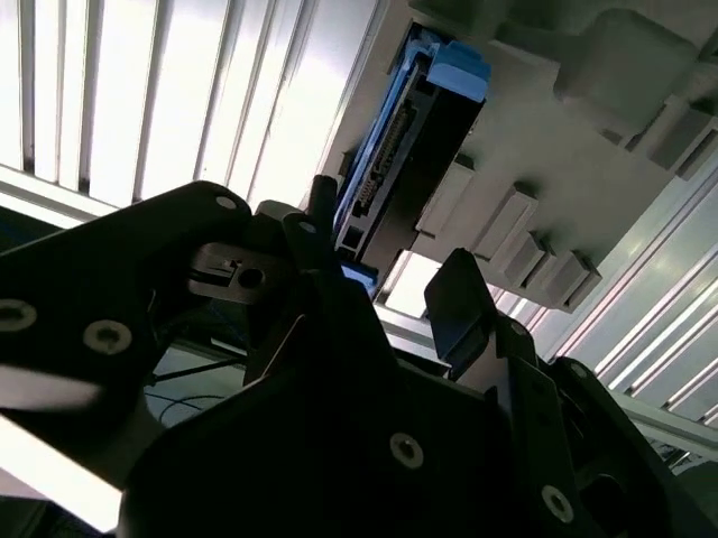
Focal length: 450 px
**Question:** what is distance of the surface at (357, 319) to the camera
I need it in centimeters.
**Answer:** 8.6 centimeters

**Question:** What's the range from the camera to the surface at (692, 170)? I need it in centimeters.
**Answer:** 25.4 centimeters

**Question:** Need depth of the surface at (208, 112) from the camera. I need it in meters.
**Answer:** 0.289 meters

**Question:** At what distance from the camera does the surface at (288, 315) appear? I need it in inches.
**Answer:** 3.9 inches

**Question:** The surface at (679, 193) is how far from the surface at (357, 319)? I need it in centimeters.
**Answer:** 29.7 centimeters

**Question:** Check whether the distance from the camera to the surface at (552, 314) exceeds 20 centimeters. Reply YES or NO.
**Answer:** YES

